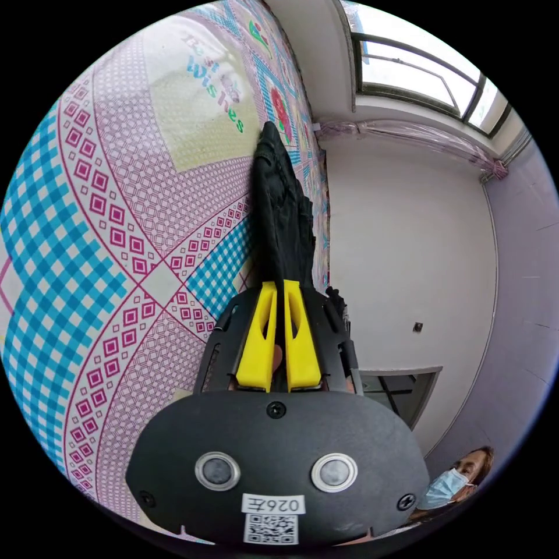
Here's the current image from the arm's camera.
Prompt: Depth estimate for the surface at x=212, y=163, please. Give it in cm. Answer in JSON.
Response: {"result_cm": 11.2}

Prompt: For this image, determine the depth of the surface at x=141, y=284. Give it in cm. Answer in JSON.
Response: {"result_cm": 7.1}

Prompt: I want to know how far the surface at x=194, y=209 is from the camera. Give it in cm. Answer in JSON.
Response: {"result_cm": 10.4}

